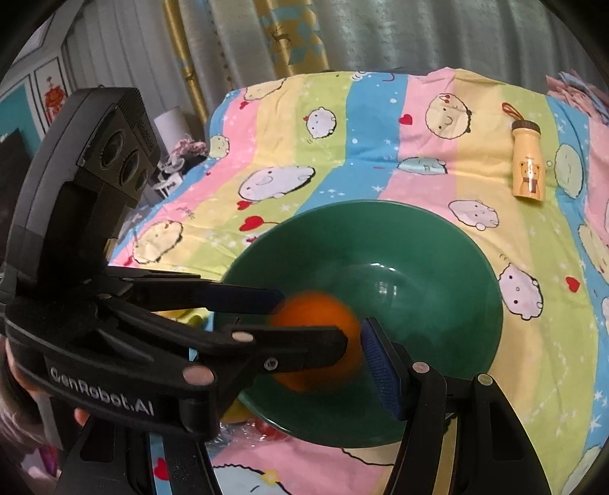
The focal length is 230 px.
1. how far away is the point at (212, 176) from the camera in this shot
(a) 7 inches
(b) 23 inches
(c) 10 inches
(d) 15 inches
b
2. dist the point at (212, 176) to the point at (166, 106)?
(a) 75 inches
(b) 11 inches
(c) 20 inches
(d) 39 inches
d
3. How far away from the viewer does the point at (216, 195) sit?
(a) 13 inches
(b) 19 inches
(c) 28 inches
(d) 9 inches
b
